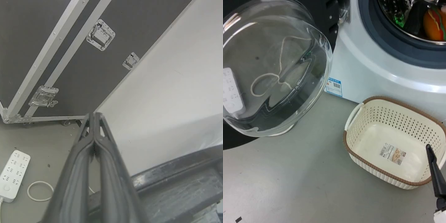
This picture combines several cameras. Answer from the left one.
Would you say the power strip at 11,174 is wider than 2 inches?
yep

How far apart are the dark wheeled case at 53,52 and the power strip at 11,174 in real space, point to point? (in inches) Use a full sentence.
The power strip at 11,174 lies at a distance from the dark wheeled case at 53,52 of about 23.5 inches.

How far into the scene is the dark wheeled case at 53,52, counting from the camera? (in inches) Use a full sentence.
The distance from the camera to the dark wheeled case at 53,52 is 26.4 inches.

